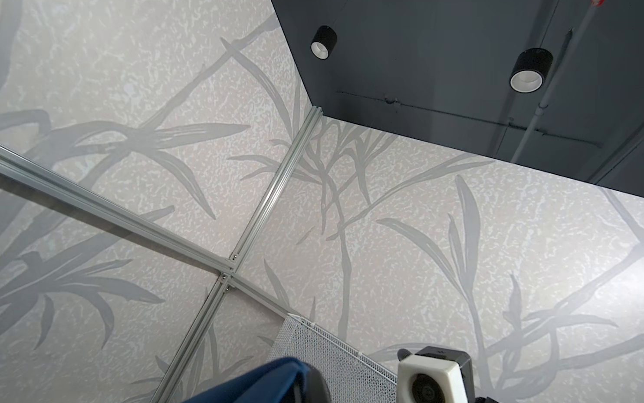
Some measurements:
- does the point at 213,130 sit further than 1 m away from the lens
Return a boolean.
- false
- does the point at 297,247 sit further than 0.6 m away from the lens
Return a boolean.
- true
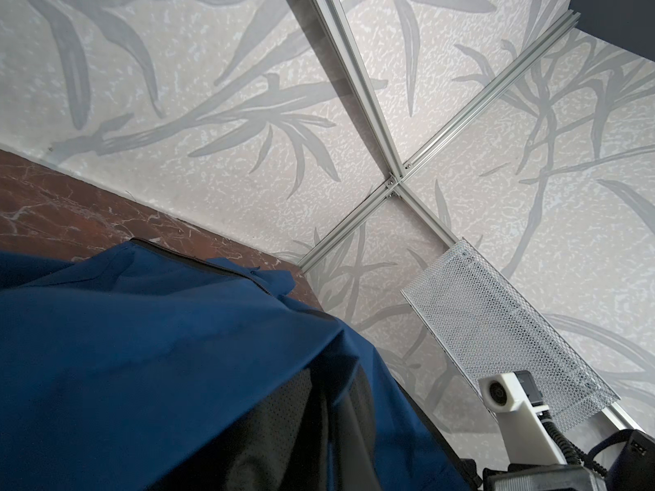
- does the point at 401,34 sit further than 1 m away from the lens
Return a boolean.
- false
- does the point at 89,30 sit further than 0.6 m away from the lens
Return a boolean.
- false
